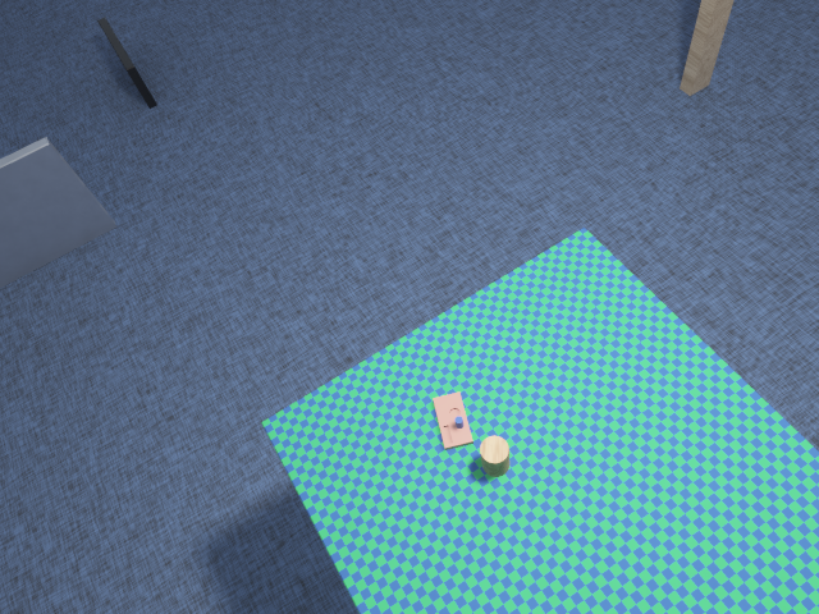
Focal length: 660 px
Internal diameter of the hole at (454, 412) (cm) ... 1.7
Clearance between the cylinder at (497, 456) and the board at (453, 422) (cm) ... 2.8
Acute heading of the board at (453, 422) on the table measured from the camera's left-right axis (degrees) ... 79
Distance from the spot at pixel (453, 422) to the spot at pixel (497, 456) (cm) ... 12.1
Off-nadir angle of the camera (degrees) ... 33
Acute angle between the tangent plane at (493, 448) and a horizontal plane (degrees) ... 0
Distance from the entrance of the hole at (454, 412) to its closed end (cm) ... 0.4
